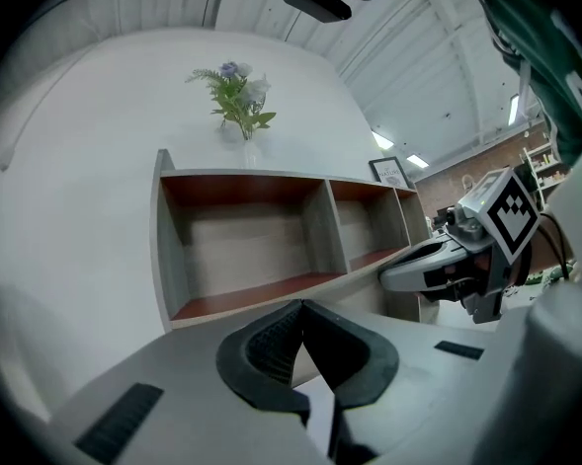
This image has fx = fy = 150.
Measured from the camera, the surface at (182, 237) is 286 mm away.
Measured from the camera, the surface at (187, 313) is 181 mm away.
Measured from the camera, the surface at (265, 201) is 380 mm away.
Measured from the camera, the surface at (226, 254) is 322 mm away.
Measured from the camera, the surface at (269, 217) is 382 mm away.
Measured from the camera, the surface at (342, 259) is 291 mm away.
